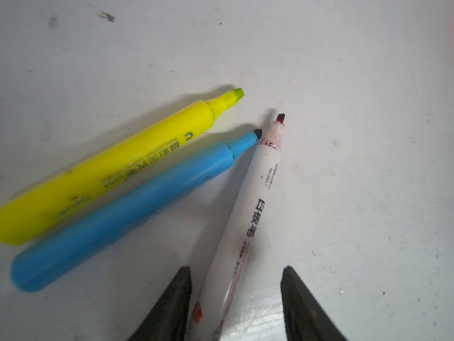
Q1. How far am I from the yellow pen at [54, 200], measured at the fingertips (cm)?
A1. around 8.2cm

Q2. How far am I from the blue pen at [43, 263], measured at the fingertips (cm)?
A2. around 7.6cm

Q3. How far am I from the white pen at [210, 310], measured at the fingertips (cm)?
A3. around 1.6cm

